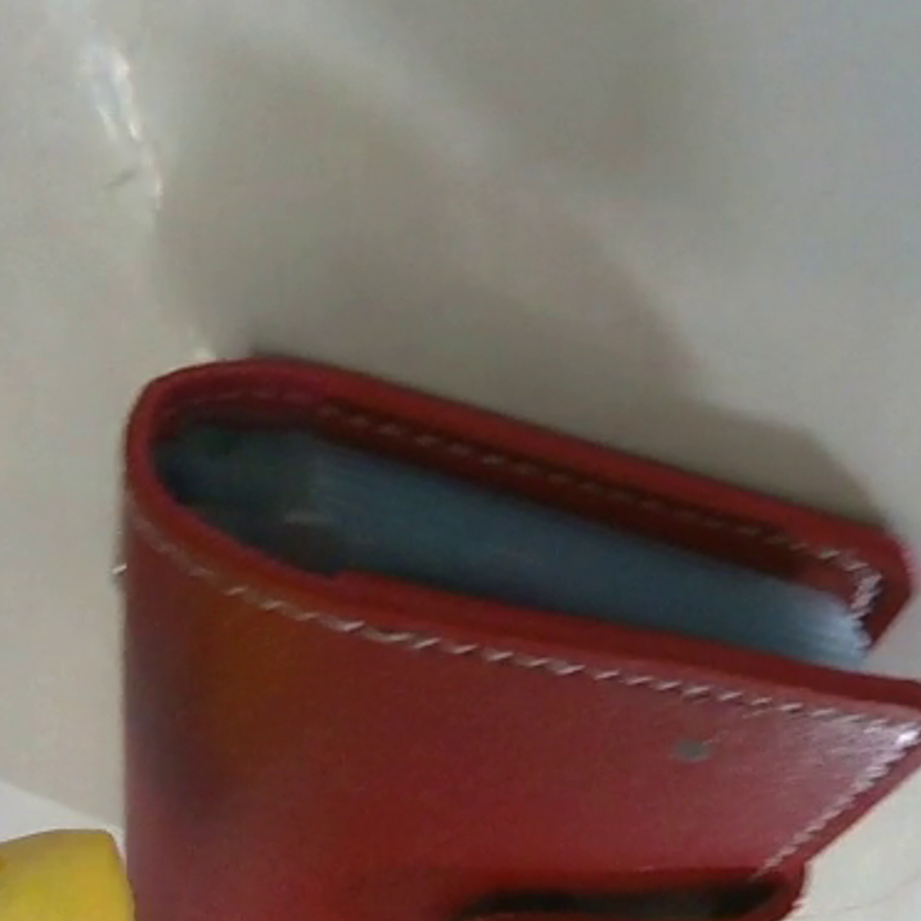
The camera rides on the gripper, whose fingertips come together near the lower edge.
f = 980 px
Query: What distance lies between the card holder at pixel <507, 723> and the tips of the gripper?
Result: 2.3 cm
